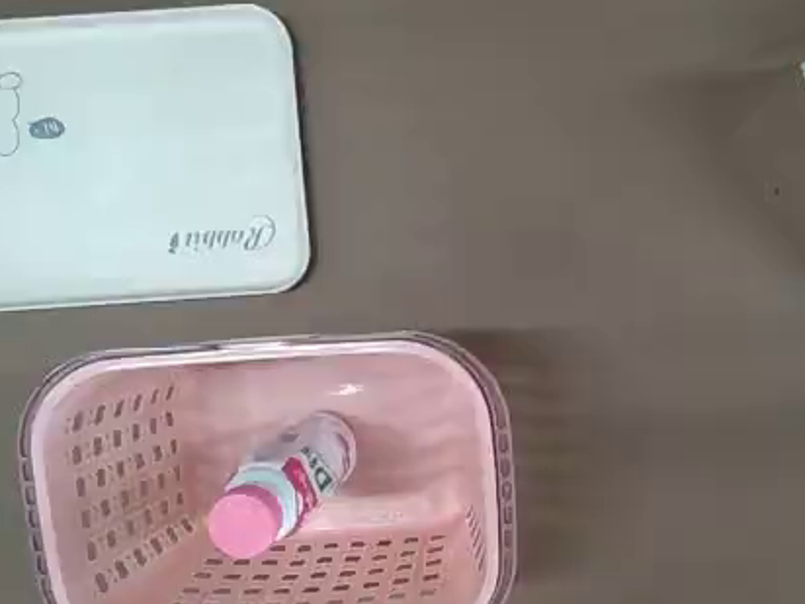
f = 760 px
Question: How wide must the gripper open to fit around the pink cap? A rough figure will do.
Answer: 0.04 meters wide.

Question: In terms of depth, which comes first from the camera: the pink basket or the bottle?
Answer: I'd say the bottle.

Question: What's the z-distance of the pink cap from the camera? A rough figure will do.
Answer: About 0.43 meters.

